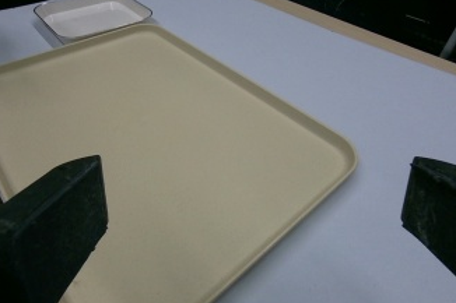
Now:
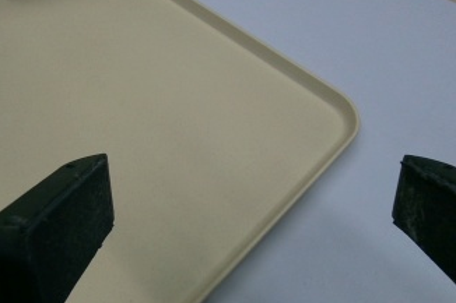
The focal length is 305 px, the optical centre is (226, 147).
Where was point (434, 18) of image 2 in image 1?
[422, 81]
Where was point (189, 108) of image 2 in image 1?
[214, 143]
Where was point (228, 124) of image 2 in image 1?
[246, 157]
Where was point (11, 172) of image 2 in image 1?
hidden
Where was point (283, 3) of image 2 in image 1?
[293, 67]
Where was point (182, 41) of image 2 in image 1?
[209, 93]
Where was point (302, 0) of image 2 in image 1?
[309, 65]
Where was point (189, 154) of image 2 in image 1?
[212, 178]
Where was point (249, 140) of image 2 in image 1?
[263, 170]
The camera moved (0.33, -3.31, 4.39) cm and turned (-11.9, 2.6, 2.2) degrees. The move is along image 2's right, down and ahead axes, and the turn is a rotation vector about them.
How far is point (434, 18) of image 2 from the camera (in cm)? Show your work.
Same point in image 1: (422, 81)
Lens distortion: small
Corrected for the turn = (422, 81) rotated by (11.9, -2.6, -2.2) degrees = (412, 6)
Parallax in x = 412 - 434 = -22 px
Pixels from centre = 412 - 226 = 186 px
Depth = (focal length * move right - pixels from centre * move ahead) / parallax = (305 * 0.33 - 186 * 4.39) / (-22) = (100.65 - 816.54) / (-22) = -715.89 / (-22) = 32.5 cm
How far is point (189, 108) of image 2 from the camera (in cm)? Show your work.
Same point in image 1: (214, 143)
Lens distortion: small
Corrected for the turn = (214, 143) rotated by (11.9, -2.6, -2.2) degrees = (198, 79)
Parallax in y = 79 - 108 = -29 px
Pixels from centre = 79 - 147 = -68 px
Depth = (focal length * move down - pixels from centre * move ahead) / parallax = (305 * (-3.31) - (-68) * 4.39) / (-29) = (-1009.55 - (-298.52)) / (-29) = -711.03 / (-29) = 24.5 cm
